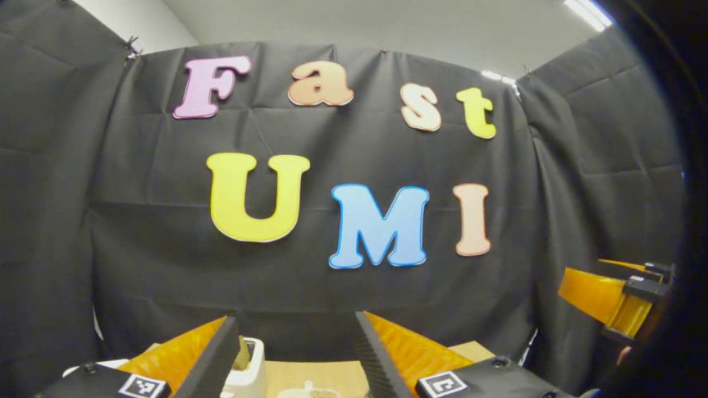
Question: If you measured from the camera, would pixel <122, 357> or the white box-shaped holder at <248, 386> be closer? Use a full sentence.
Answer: Measured from the camera, the closer of pixel <122, 357> and the white box-shaped holder at <248, 386> is the white box-shaped holder at <248, 386>.

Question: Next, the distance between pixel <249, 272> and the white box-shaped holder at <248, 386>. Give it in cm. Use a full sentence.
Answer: The white box-shaped holder at <248, 386> lies at a distance from pixel <249, 272> of about 39.9 cm.

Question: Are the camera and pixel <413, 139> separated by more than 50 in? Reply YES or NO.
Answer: NO.

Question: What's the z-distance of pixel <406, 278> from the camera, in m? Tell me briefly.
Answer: Pixel <406, 278> appears at a camera distance of 0.799 m.

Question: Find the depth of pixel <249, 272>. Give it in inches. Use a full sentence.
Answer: Seen from the camera, pixel <249, 272> lies at a depth of 27.2 in.

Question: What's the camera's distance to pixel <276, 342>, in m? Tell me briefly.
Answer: Measured from the camera, pixel <276, 342> is 0.692 m away.

